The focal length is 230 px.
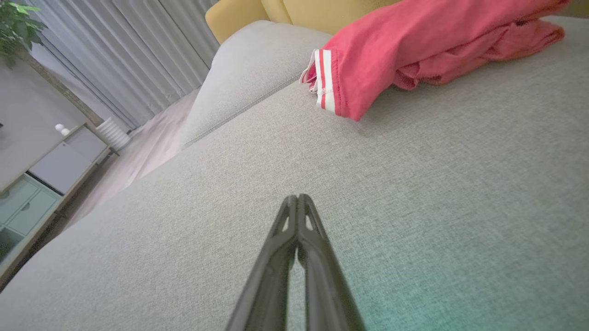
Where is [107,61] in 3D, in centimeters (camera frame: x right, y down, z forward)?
(-252.7, -164.9, 294.3)

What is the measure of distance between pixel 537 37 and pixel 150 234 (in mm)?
408

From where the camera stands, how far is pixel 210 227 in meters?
0.208

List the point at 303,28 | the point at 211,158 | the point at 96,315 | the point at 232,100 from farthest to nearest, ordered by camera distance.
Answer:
1. the point at 303,28
2. the point at 232,100
3. the point at 211,158
4. the point at 96,315

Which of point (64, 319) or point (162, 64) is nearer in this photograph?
point (64, 319)

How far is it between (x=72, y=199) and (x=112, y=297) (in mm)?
3034

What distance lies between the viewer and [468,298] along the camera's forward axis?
4.12 inches

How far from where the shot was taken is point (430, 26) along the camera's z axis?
6.72 inches

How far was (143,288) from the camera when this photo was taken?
198mm

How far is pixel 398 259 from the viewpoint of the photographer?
0.420ft

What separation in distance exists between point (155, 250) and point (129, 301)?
0.048 meters

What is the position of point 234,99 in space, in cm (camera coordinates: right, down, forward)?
(-15.8, -22.4, 59.5)

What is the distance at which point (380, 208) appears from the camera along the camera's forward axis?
151 mm

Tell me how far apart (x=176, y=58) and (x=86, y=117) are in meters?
1.370

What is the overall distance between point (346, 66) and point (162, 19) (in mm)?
3731

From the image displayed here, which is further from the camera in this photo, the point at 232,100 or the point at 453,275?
the point at 232,100

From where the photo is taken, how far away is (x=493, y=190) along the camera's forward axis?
0.421ft

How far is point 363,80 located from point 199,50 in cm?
367.6

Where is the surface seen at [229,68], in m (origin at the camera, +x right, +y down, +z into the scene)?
(-0.246, -0.433, 0.844)

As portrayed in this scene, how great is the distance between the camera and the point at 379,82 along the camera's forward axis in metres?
0.179

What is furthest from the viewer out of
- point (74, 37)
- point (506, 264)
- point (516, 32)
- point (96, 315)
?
point (74, 37)

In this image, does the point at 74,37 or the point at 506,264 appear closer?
the point at 506,264

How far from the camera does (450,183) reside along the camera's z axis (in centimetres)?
14.1
